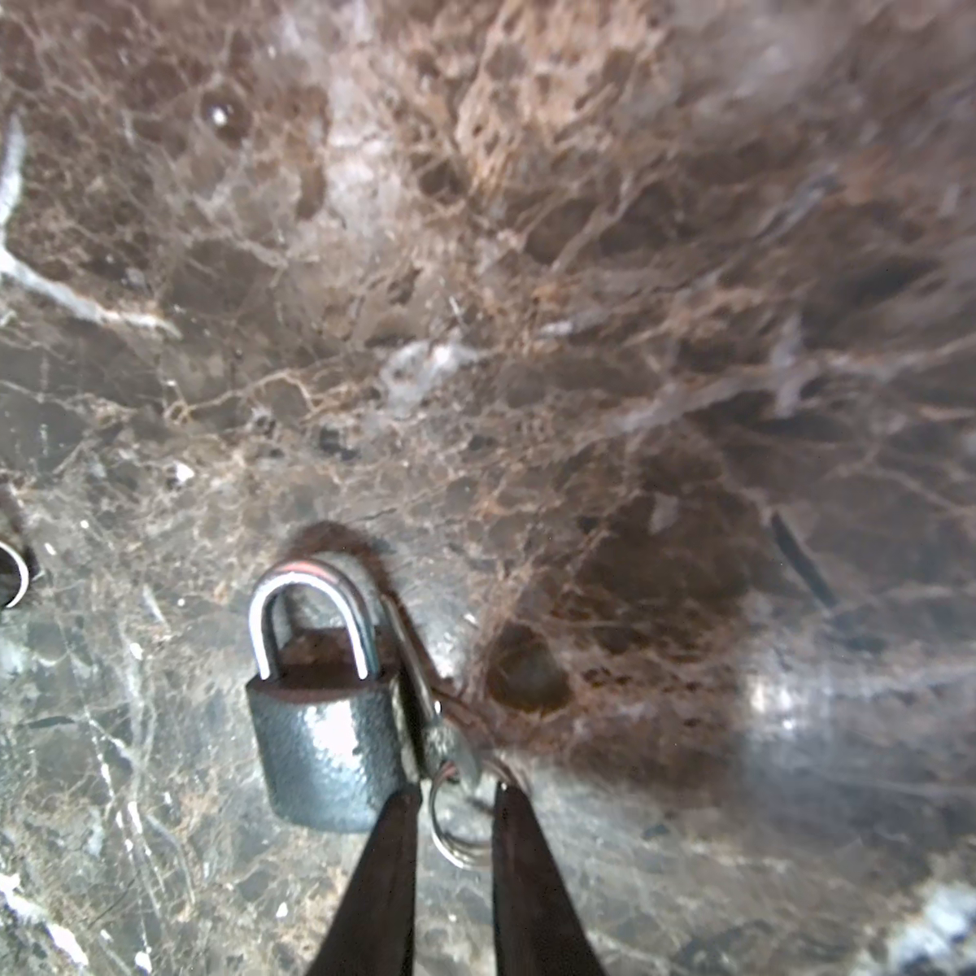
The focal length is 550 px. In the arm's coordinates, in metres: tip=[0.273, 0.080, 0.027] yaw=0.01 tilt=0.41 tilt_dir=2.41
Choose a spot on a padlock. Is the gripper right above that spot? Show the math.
Padlock: pixel (328, 720)
Where the gripper would land: (466, 761)
Offset right in the image: about -0.023 m
Offset up in the image: about 0.011 m
Image right, in the arm's axes = (cos(yaw), sin(yaw)) = (cos(0.01), sin(0.01)) = (1.000, 0.010)
Image up, in the arm's axes = (-sin(yaw), cos(yaw)) = (-0.010, 1.000)
Move = offset right * image right + offset up * image up = -0.023 * (1.000, 0.010) + 0.011 * (-0.010, 1.000) = (-0.023, 0.011) m
Target = tip + move = (0.273, 0.080) + (-0.023, 0.011) = (0.250, 0.091) m
Length of the move = sqrt((-0.023)^2 + 0.011^2) = 0.025 m
Lined up (within 0.02 m)? 0.025 >= 0.02, so no
